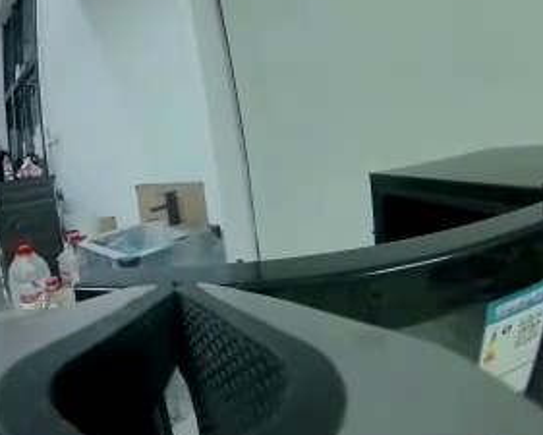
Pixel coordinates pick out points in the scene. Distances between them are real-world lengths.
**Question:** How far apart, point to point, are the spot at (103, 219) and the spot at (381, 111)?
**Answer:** 1.98 m

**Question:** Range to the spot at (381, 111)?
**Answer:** 1.12 m

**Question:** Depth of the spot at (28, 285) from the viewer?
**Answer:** 1.31 m

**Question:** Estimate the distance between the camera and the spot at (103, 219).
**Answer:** 2.01 m

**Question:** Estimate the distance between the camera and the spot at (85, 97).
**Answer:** 1.82 m

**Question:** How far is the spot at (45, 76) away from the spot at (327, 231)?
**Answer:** 3.07 m

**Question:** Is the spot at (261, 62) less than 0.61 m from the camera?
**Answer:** no

